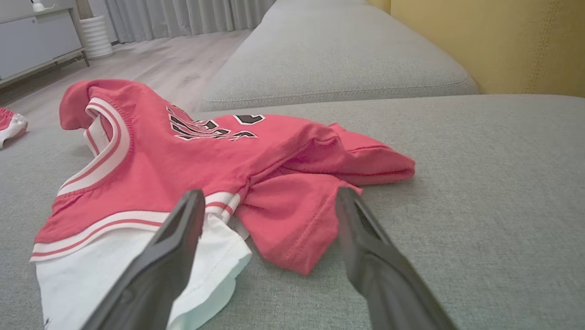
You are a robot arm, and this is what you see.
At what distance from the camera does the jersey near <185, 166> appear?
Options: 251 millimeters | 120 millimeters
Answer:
251 millimeters
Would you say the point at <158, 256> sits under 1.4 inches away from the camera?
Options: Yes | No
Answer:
No
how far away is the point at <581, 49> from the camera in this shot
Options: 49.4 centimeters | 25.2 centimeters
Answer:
49.4 centimeters
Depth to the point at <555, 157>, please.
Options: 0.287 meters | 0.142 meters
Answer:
0.287 meters
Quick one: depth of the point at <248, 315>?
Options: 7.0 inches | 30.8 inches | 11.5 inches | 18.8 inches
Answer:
7.0 inches
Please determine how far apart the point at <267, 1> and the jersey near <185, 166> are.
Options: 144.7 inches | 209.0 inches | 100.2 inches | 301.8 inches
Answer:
144.7 inches
